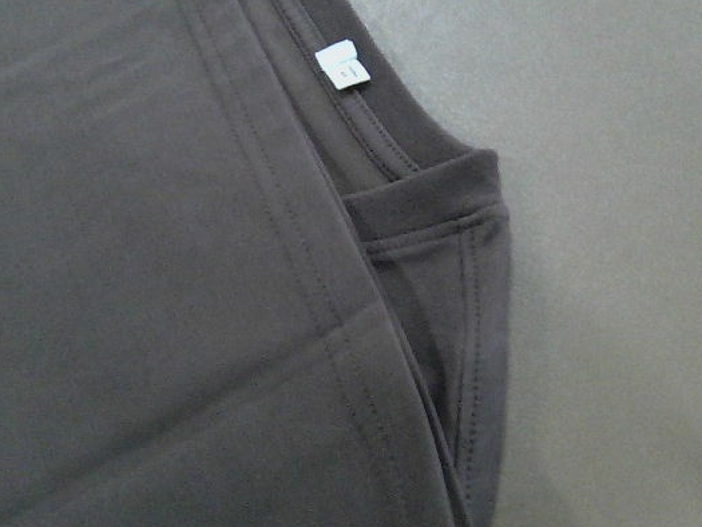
Between the collar at (x=428, y=213) and the spot at pixel (x=99, y=27), the object deeper in the scene is the spot at pixel (x=99, y=27).
From the viewpoint of this photo, the spot at pixel (x=131, y=324) is 7.5 in away.
The camera sees the spot at pixel (x=683, y=23) at a depth of 8.0 in.
Comparing the spot at pixel (x=634, y=356) with the spot at pixel (x=262, y=88), the object at greater depth is the spot at pixel (x=262, y=88).
The z-distance from the camera to the spot at pixel (x=332, y=423) is 6.8 in.
